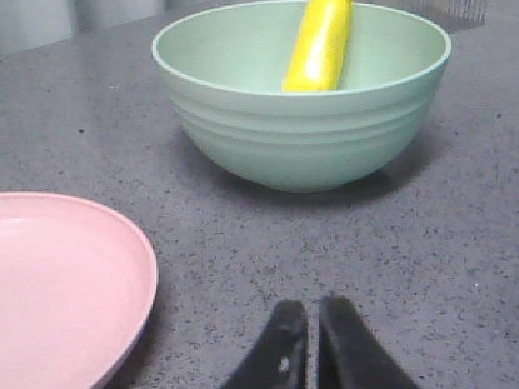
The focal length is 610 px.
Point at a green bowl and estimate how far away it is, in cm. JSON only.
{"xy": [221, 59], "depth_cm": 47.3}
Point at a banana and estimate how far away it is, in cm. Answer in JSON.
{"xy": [318, 54], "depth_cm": 44.3}
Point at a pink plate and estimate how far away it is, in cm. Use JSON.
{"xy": [31, 285], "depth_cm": 32.8}
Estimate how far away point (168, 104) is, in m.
0.532
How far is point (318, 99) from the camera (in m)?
0.326
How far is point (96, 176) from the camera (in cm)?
43.0
